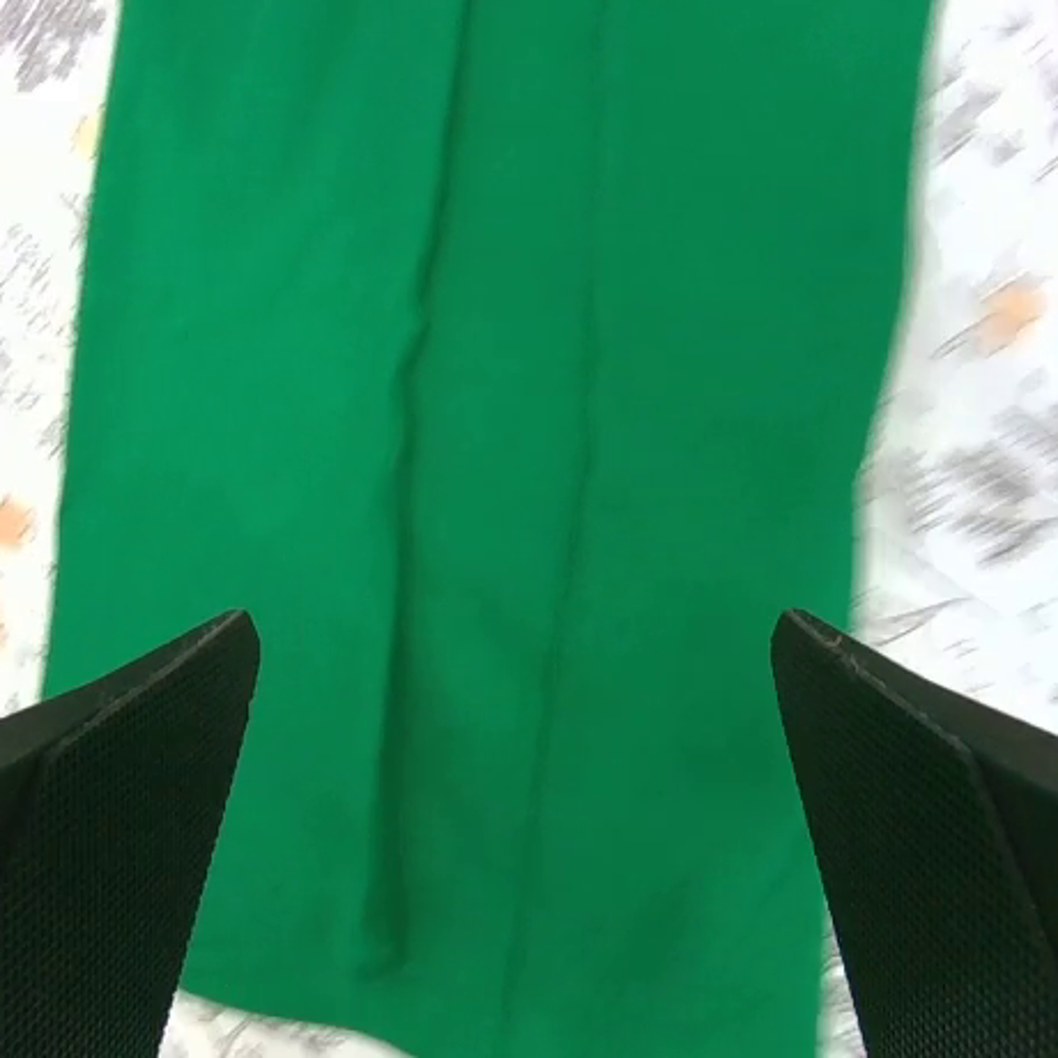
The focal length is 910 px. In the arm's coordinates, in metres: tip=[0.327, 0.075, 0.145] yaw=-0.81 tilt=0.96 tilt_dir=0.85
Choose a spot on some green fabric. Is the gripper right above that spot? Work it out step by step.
Green fabric: at (497, 263)
Where the gripper would land: (566, 612)
Gap right in the image ≈ -0.020 m
Gap up in the image ≈ 0.105 m
Image right, in the arm's axes = (cos(yaw), sin(yaw)) = (cos(-0.81), sin(-0.81)) = (0.689, -0.724)
Image up, in the arm's axes = (-sin(yaw), cos(yaw)) = (0.724, 0.689)
Move = gap right * image right + gap up * image up = -0.020 * (0.689, -0.724) + 0.105 * (0.724, 0.689) = (0.062, 0.087) m
Target = tip + move = (0.327, 0.075) + (0.062, 0.087) = (0.389, 0.162) m
Length of the move = sqrt(0.062^2 + 0.087^2) = 0.107 m
Lined up (within 0.02 m)? 0.107 >= 0.02, so no
